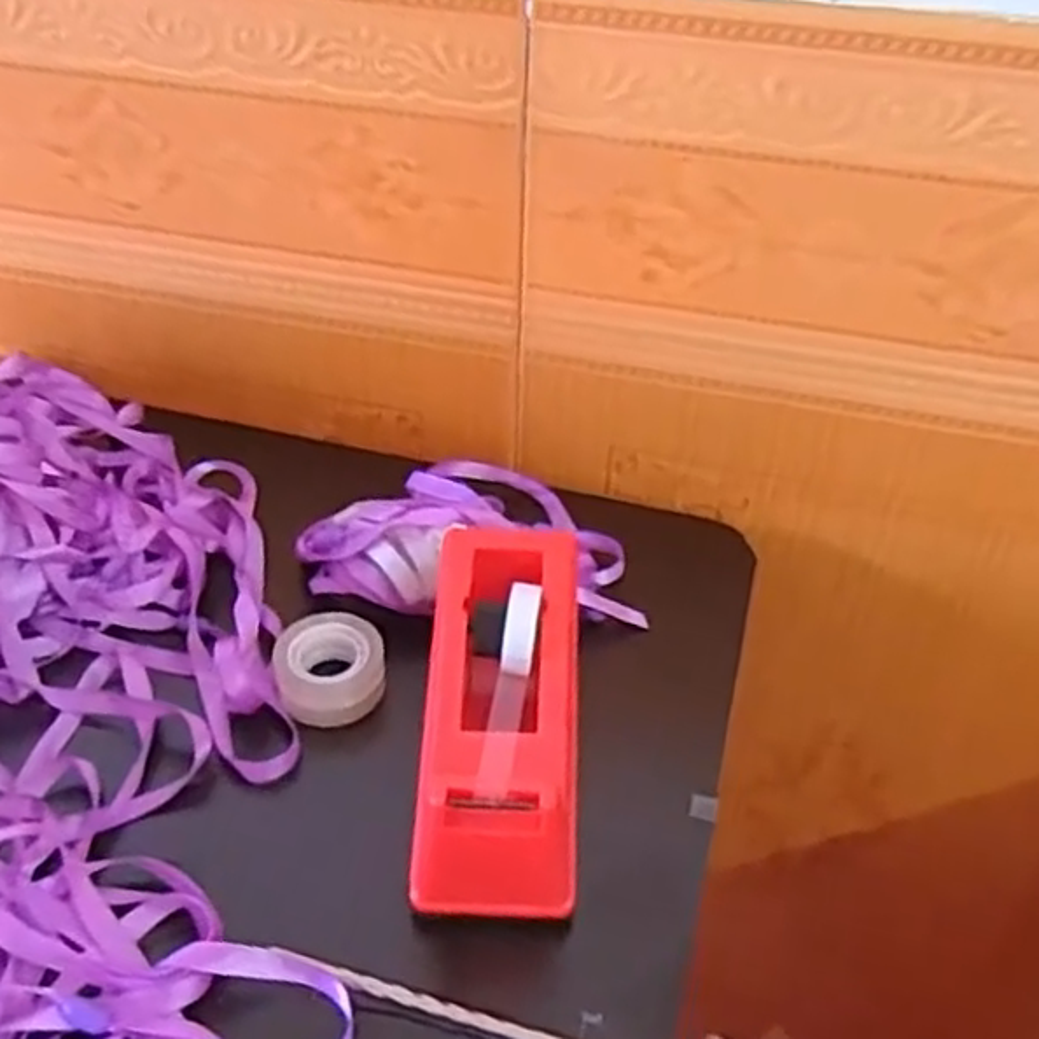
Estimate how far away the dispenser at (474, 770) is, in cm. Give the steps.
Edge pixels: (507, 529), (492, 918)
Physical size ≈ 15.5 cm
Size in the image = √((507 − 492)² + (918 − 529)²) = 389 px
Focal length ≈ 1050 px
Distance from the camera = focal length × physical size / size in the image = 1050 × 15.5 / 389 = 41.8 cm
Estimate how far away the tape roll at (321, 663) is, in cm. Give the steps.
Edge pixels: (328, 612), (328, 729)
Physical size ≈ 5.2 cm
Size in the image = 729 − 612 = 117 px
Distance from the camera = focal length × physical size / size in the image = 1050 × 5.2 / 117 = 46.7 cm
